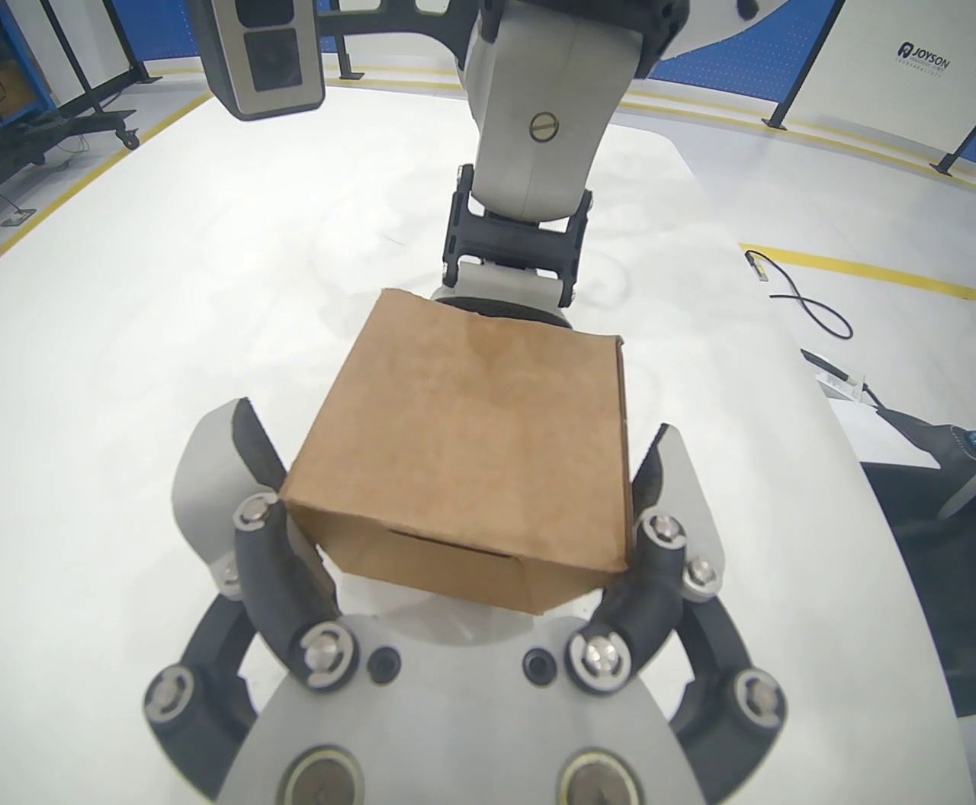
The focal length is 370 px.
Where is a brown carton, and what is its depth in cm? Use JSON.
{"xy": [462, 460], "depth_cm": 8.7}
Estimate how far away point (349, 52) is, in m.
2.241
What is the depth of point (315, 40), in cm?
11.1
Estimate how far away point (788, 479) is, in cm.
18.7
